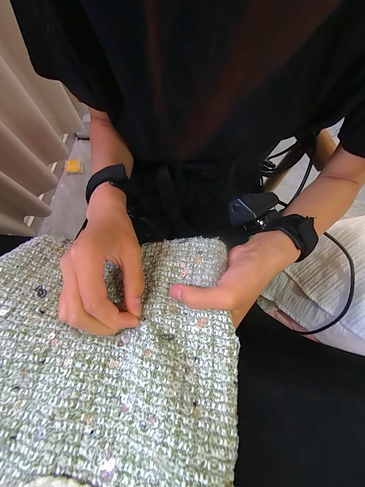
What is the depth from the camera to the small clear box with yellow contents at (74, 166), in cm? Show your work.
Edge pixels: (64, 167), (83, 167)
Actual size across the line of sight ≈ 9.9 cm
Size in pixels = 83 - 64 = 19 px
Focal length ≈ 200 px
Depth = focal length · actual size / size in pixels = 200 · 9.9 / 19 = 104.2 cm
